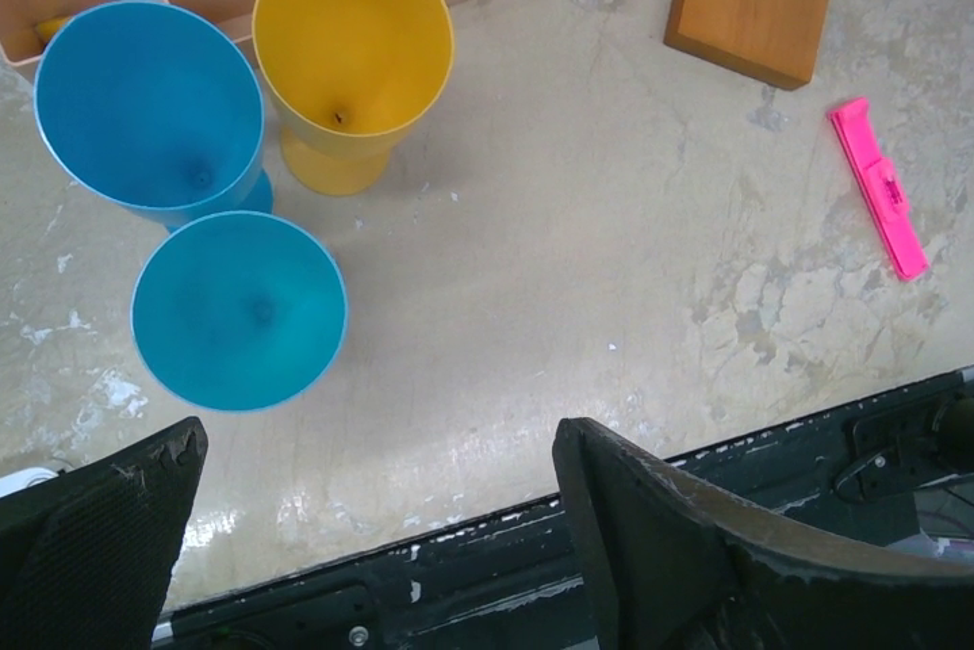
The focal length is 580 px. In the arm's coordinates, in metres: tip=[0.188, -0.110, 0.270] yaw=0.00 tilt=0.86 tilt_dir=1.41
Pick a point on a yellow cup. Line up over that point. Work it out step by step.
Yellow cup: pixel (356, 54)
Going straight down, the gripper lands at: (340, 371)
Gap right in the image: about 0.003 m
Gap up in the image: about 0.175 m
Image right, in the arm's axes = (cos(yaw), sin(yaw)) = (cos(0.00), sin(0.00)) = (1.000, 0.000)
Image up, in the arm's axes = (-sin(yaw), cos(yaw)) = (0.000, 1.000)
Move = gap right * image right + gap up * image up = 0.003 * (1.000, 0.000) + 0.175 * (0.000, 1.000) = (0.003, 0.175) m
Target = tip + move = (0.188, -0.110) + (0.003, 0.175) = (0.191, 0.065) m
Length of the move = sqrt(0.003^2 + 0.175^2) = 0.175 m
Lined up before moving (within 0.02 m)? 0.175 >= 0.02, so no
